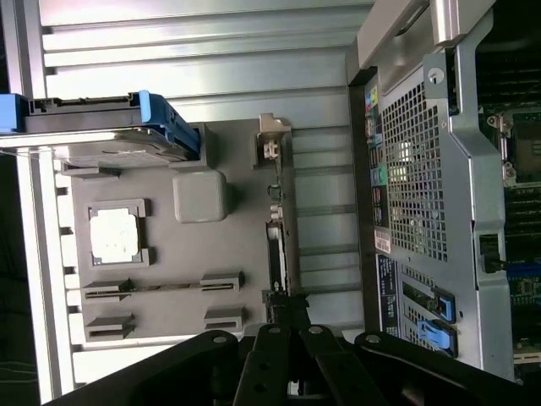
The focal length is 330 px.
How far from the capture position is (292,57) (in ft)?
1.08

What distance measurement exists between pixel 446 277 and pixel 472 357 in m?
0.04

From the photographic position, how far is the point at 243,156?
32.5cm

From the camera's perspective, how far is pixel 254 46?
328 millimetres

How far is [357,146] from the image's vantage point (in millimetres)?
315

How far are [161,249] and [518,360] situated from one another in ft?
1.16

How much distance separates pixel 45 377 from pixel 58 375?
1.3 centimetres

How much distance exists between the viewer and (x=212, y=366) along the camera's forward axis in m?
0.10

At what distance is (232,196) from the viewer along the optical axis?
326 mm

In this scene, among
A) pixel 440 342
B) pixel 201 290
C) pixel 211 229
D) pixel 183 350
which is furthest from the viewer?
pixel 211 229

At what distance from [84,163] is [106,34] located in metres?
0.15

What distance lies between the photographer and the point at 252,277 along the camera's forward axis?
328 millimetres

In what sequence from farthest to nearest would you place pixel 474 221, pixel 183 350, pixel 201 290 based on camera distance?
pixel 201 290 > pixel 474 221 > pixel 183 350

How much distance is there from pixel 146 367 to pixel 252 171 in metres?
0.25

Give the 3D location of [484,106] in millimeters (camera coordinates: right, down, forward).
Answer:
(205, -95, 313)

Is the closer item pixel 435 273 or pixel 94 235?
pixel 435 273

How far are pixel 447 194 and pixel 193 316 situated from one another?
0.830ft

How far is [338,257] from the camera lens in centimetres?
33.3

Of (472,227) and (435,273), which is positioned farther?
(435,273)

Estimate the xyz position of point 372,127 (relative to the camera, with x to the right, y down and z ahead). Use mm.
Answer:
(92, -72, 299)

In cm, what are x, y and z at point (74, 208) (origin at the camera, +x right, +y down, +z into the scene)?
(-19.1, 0.1, 32.4)

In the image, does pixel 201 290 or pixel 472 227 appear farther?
pixel 201 290

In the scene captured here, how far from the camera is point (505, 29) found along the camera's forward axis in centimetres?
27.5
